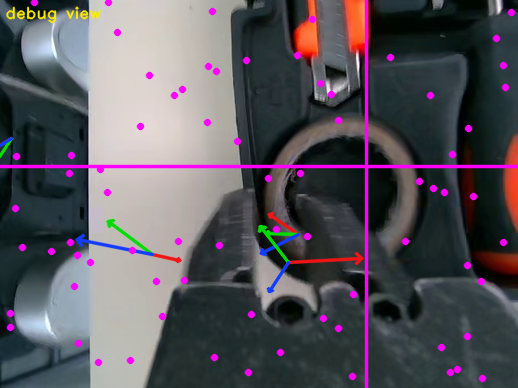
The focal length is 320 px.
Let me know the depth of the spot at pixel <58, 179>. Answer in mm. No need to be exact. roughly 283 millimeters
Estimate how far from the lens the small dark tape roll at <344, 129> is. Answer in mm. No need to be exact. roughly 103 millimeters
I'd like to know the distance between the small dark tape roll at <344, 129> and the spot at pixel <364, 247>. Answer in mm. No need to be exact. roughly 46 millimeters
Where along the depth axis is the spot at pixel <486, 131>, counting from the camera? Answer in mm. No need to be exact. roughly 100 millimeters
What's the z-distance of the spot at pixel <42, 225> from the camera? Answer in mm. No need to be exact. roughly 277 millimeters
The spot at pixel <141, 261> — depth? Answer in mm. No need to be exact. roughly 142 millimeters
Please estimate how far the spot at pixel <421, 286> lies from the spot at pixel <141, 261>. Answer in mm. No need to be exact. roughly 118 millimeters
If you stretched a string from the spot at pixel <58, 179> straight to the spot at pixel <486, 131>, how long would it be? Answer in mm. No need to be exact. roughly 309 millimeters
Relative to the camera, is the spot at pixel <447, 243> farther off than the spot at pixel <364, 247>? yes
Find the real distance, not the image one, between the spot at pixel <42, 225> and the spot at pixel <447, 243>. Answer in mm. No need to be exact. roughly 305 millimeters
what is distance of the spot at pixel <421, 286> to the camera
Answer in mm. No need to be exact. roughly 59 millimeters
